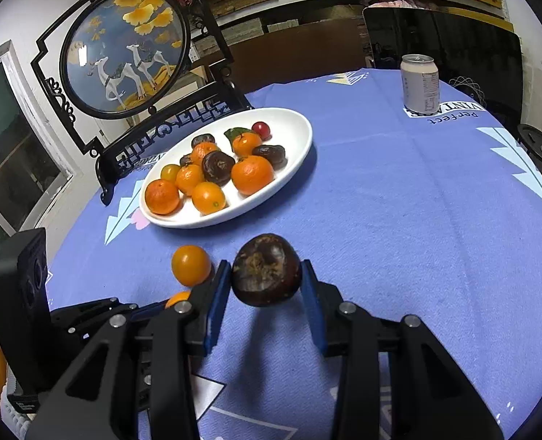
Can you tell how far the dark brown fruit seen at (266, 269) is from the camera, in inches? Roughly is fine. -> 4
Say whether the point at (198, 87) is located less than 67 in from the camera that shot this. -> Yes.
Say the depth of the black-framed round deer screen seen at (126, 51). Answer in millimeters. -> 277
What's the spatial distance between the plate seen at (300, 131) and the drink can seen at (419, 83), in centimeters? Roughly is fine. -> 20
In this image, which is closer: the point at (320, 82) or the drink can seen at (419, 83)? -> drink can seen at (419, 83)
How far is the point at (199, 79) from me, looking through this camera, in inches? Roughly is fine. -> 39
